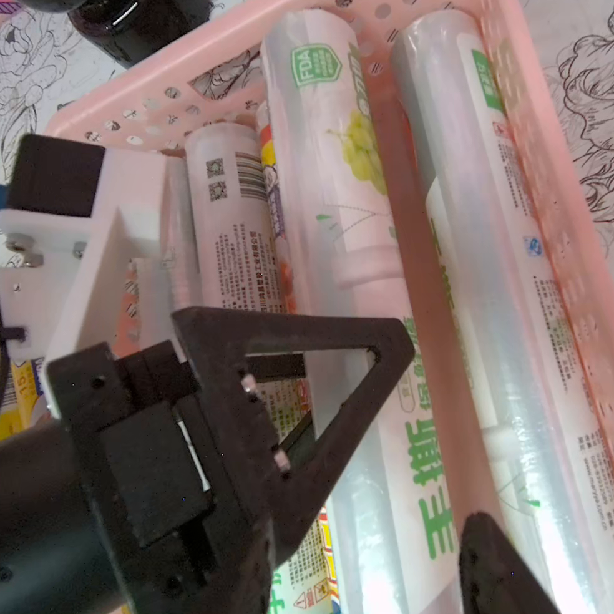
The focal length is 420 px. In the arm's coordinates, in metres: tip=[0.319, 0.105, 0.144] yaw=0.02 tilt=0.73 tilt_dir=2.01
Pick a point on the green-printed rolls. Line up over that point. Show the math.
Green-printed rolls: pixel (424, 452)
Going straight down, the gripper lands at: (429, 485)
Gap right in the picture ≈ -0.002 m
Gap up in the picture ≈ 0.011 m
Picture right, in the arm's axes = (cos(yaw), sin(yaw)) = (cos(0.02), sin(0.02)) = (1.000, 0.020)
Picture up, in the arm's axes = (-sin(yaw), cos(yaw)) = (-0.020, 1.000)
Move = gap right · picture right + gap up · picture up = -0.002 · (1.000, 0.020) + 0.011 · (-0.020, 1.000) = (-0.002, 0.011) m
New position = tip + move = (0.319, 0.105) + (-0.002, 0.011) = (0.317, 0.116) m
Length of the move = √((-0.002)² + 0.011²) = 0.011 m
Already lined up (within 0.02 m)? 0.011 < 0.02, so yes
